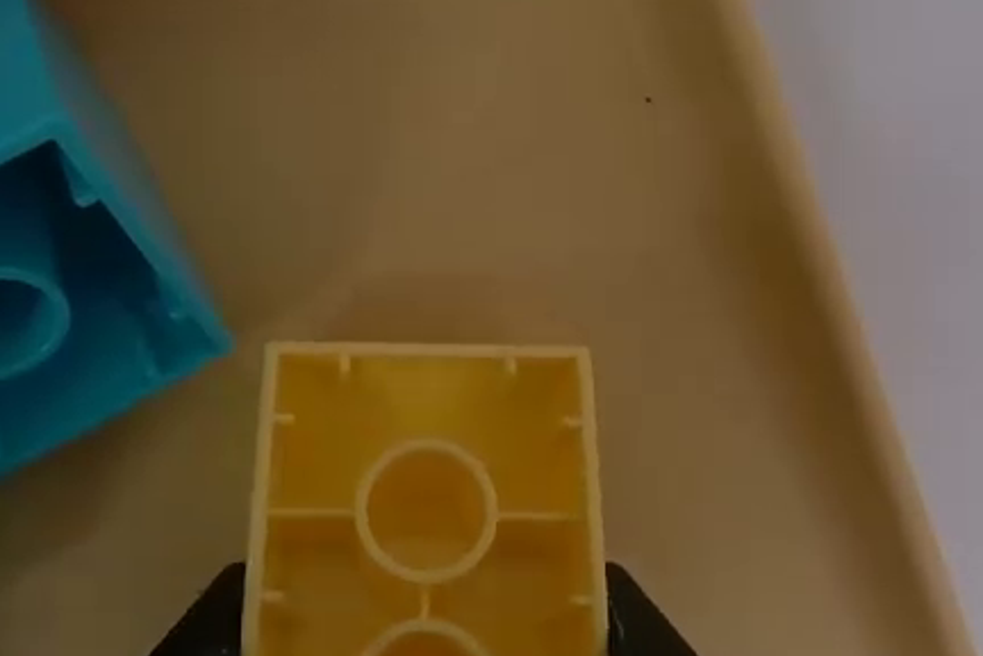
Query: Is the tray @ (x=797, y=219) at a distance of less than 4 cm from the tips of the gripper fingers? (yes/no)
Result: No
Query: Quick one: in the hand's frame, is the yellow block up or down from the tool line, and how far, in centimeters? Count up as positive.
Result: +1.4
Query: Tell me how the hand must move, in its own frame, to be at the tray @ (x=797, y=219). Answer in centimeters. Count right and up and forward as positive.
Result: (+4.4, +3.6, +2.5)
